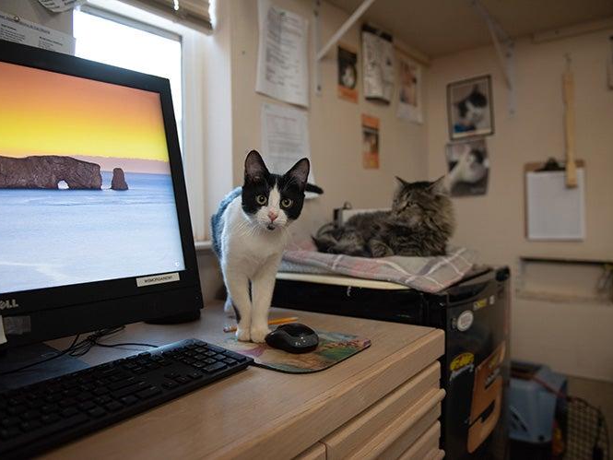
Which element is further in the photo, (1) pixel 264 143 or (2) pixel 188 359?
(1) pixel 264 143

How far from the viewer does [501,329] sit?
48.4 inches

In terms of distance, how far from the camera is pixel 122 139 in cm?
67

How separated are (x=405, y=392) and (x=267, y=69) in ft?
3.55

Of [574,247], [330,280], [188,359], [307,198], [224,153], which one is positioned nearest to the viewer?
[188,359]

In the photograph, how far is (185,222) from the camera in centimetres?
72

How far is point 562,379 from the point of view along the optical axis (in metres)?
1.70

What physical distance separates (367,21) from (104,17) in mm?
1097

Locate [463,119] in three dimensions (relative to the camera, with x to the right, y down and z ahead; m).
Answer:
(0.86, -0.60, 2.18)

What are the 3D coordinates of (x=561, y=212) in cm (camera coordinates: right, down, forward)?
(121, -8, 189)

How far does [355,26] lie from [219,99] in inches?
32.1

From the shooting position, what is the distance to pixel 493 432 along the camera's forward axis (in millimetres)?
1235

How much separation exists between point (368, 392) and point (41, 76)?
2.20 ft

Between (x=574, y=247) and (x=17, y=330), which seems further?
(x=574, y=247)

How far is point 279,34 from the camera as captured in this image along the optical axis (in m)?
1.39

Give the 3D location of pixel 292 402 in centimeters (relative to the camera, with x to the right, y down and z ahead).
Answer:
(-2, 22, 53)

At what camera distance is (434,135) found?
2282 mm

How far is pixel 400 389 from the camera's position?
714 millimetres

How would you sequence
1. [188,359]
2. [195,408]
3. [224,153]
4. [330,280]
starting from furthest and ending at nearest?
[224,153], [330,280], [188,359], [195,408]

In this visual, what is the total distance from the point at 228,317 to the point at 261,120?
67 centimetres

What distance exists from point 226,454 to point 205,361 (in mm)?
226

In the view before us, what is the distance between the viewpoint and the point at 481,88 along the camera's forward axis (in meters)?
2.12

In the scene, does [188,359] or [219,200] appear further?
[219,200]
